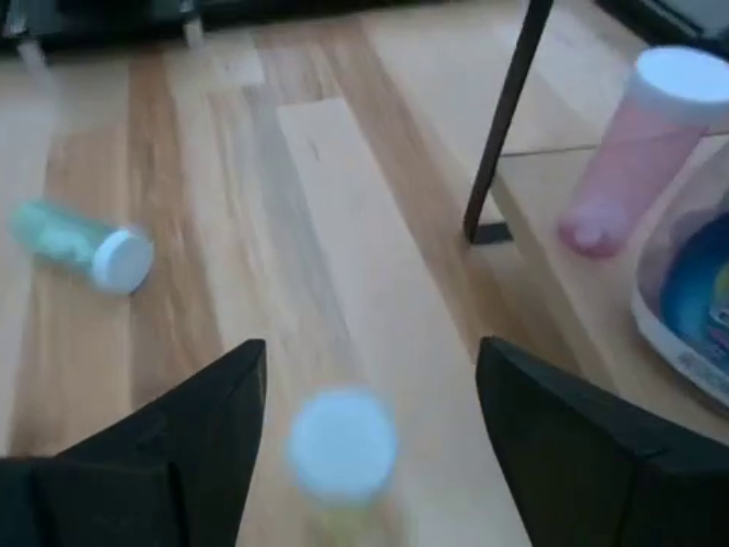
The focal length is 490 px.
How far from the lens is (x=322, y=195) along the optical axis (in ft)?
0.830

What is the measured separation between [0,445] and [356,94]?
25.8cm

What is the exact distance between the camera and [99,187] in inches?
9.80

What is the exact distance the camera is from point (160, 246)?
22.6 cm

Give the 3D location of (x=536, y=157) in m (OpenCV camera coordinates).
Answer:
(0.069, -0.047, 0.205)

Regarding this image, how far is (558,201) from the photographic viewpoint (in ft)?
0.624

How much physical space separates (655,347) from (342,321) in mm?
111

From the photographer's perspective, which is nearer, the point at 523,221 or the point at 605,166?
the point at 605,166

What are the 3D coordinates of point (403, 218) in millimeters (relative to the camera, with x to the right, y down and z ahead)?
(19, -27, 246)

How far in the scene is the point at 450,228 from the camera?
0.243 metres

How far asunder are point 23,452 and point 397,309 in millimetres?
151

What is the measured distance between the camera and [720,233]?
0.117 meters

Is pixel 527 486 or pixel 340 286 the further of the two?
pixel 340 286

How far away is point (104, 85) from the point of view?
0.305 m

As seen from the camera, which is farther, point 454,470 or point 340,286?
point 340,286

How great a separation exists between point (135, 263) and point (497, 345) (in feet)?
0.533

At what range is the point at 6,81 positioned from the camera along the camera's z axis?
30.4 cm

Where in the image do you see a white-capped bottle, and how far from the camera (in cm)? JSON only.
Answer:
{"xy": [340, 445], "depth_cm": 11.3}
